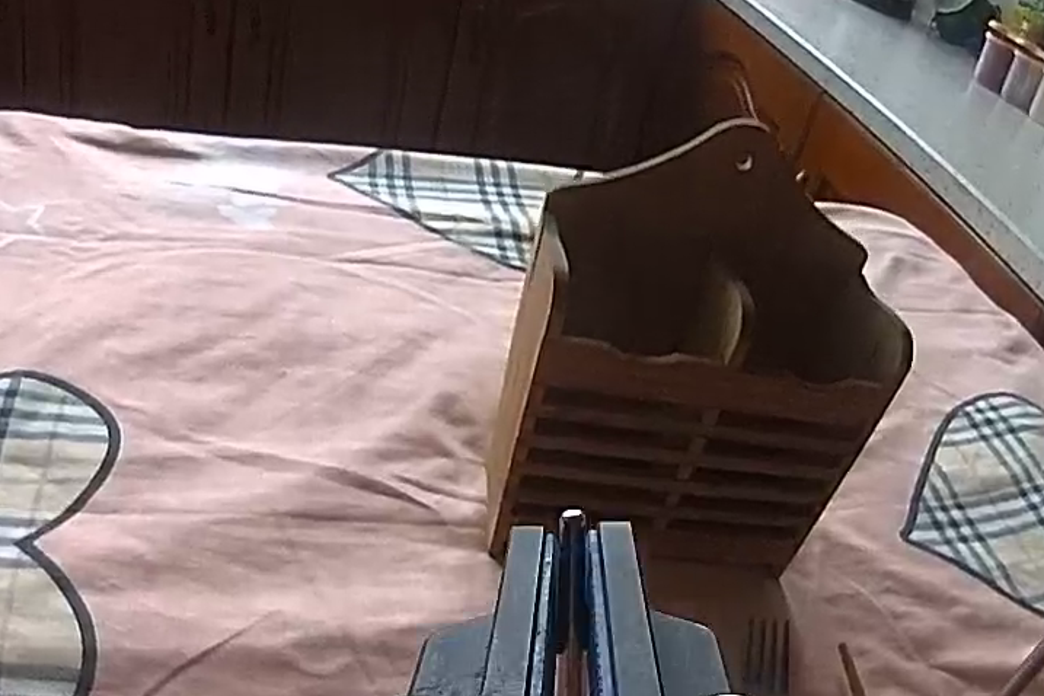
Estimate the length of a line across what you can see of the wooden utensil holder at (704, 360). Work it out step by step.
Real size ≈ 18.4 cm
Edge pixels: (689, 558), (718, 125)
Apparent size = √((718 - 689)² + (558 - 125)²) = 434 px
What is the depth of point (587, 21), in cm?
138.1
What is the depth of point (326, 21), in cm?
129.9
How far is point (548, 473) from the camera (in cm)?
34.9
